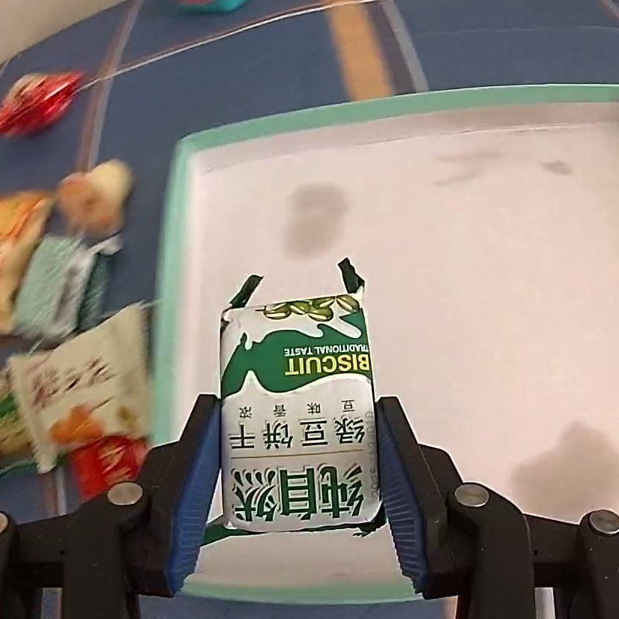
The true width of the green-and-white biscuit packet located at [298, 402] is 4 cm.
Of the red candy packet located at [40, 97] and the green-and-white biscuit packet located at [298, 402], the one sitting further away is the red candy packet.
